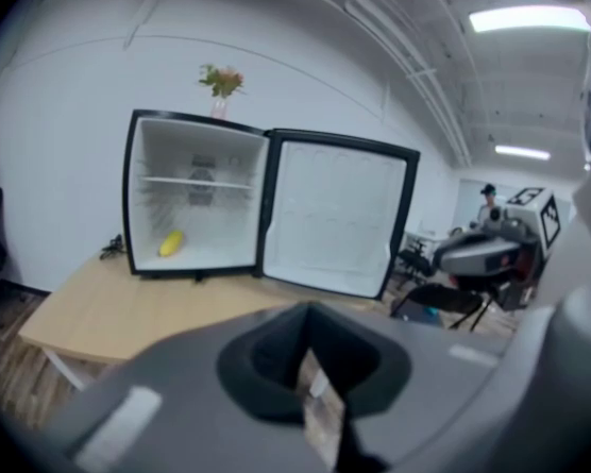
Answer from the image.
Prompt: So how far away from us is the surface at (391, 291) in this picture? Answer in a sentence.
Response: Its depth is about 195.3 cm.

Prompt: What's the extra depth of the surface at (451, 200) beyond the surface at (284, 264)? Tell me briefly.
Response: Close to 244.7 cm.

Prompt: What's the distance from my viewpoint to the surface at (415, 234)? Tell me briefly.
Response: Looks like 236.3 cm.

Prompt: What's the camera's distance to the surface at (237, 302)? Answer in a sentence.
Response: It's about 42.1 cm away.

